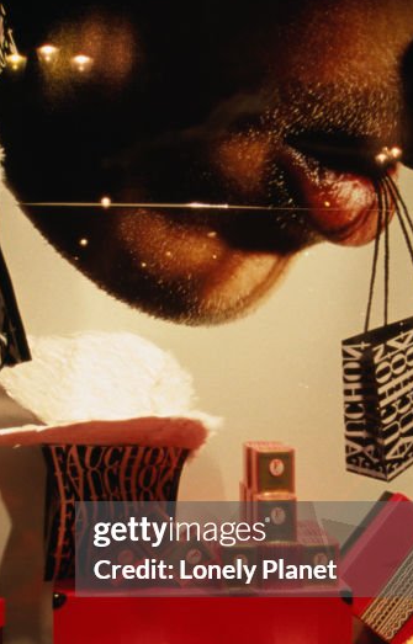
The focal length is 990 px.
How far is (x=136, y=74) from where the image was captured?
2395mm

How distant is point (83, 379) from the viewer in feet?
7.71

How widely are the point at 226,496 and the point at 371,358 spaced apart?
0.51 meters

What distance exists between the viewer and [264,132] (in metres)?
2.44

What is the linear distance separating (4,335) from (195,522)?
26.3 inches

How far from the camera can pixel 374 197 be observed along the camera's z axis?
2.51m

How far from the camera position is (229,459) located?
2.45m

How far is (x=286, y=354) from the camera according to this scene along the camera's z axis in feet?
8.14

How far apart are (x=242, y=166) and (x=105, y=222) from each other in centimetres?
36

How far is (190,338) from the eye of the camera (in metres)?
2.45

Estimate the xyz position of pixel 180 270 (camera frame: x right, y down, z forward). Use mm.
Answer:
(-64, -127, 2435)

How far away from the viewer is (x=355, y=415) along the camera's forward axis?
98.8 inches

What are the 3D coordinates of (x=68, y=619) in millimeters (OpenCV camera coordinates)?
(-299, 646, 2123)

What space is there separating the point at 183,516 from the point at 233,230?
711mm

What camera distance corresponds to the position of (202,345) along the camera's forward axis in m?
2.46

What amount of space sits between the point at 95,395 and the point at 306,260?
0.63 meters

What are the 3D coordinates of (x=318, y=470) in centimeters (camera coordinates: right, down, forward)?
(28, 38, 250)

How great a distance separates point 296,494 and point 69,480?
0.60 m
